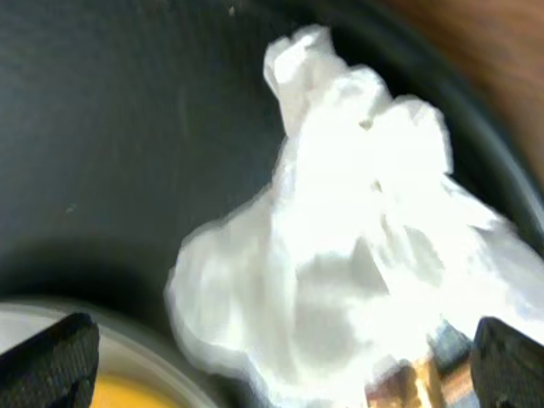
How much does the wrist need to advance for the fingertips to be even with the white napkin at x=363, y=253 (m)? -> 0.03 m.
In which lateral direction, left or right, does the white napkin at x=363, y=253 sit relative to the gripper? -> Right.
